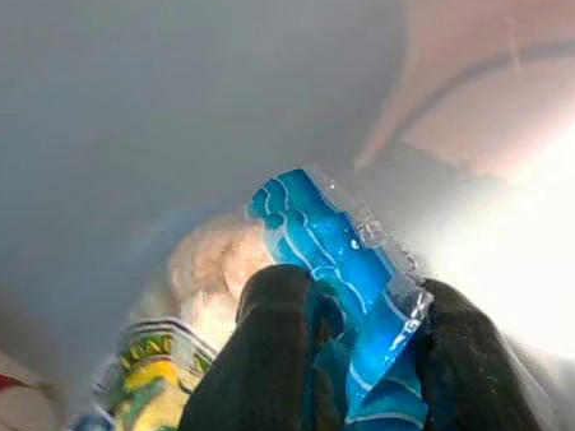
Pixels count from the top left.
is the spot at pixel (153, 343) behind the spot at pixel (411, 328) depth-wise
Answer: Yes.
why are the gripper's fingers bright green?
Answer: they're not green, they're black
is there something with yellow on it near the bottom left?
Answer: yes, there is
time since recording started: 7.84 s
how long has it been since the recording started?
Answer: it's been 7.84 seconds since the recording started.
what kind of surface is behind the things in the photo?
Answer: it's a smooth, pale greyish surface with a bright glare on one side.
